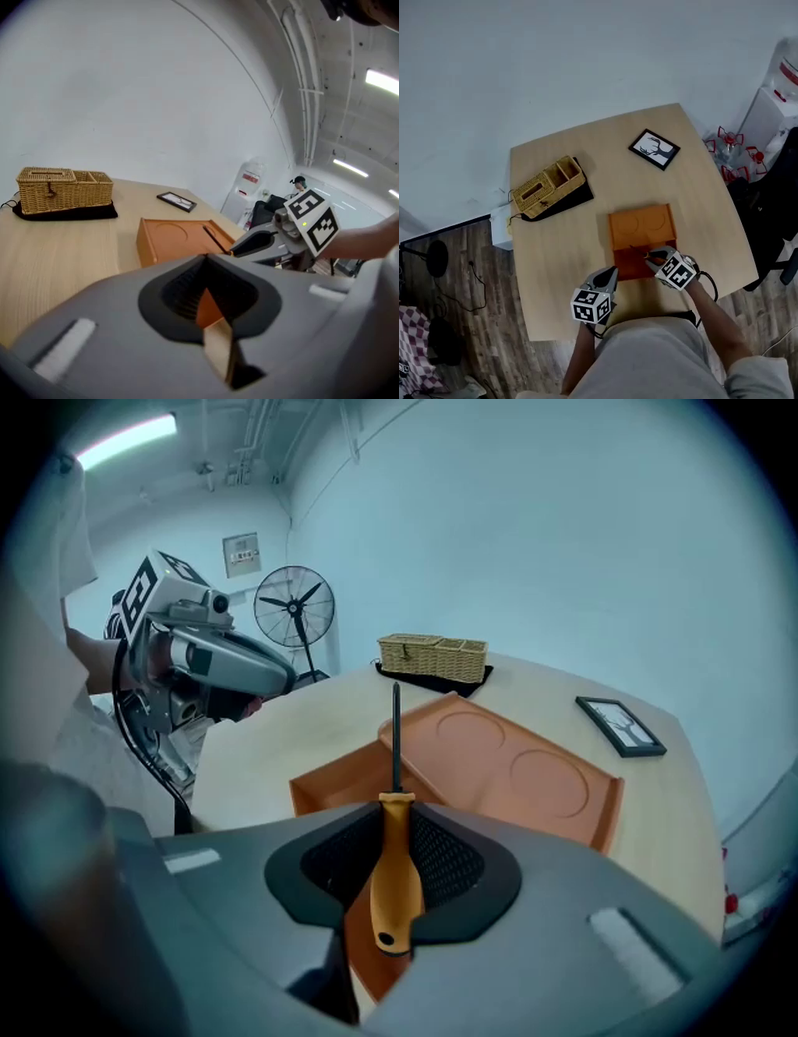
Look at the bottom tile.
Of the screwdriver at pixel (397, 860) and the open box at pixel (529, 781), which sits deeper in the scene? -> the open box
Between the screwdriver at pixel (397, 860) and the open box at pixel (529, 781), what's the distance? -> 13.8 centimetres
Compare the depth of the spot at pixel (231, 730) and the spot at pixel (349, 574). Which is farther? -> the spot at pixel (349, 574)
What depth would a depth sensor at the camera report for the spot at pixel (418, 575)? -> 82.8 centimetres
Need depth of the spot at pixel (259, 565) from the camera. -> 173.3 centimetres
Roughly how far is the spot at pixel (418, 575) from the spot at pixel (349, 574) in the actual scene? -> 72.8 centimetres
